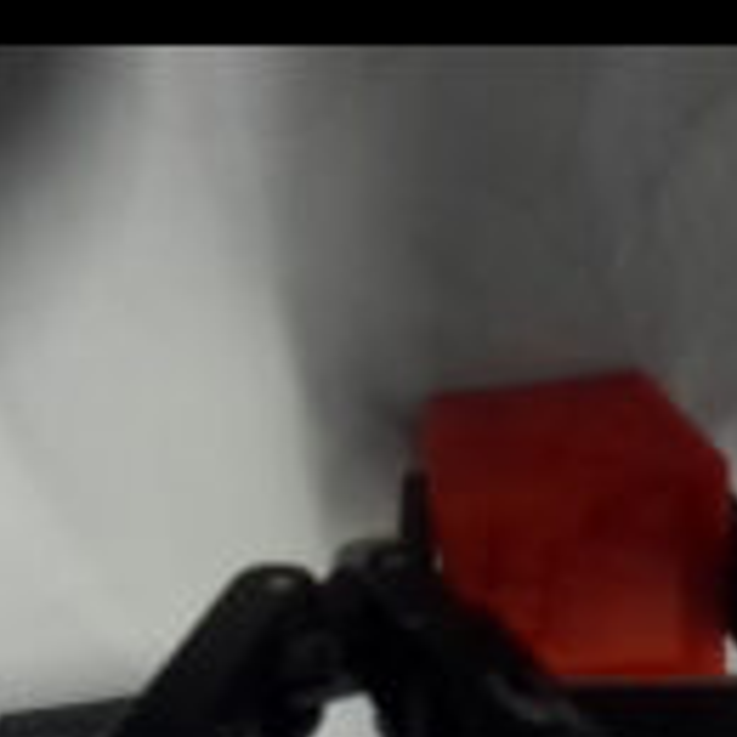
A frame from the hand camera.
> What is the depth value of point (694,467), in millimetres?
114 mm
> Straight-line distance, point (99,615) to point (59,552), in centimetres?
2.2 cm
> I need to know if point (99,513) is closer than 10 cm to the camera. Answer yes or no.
No
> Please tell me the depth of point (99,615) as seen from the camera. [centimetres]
19.9 cm
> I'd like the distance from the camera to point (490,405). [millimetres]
156 mm
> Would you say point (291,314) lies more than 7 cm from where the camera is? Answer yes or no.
Yes
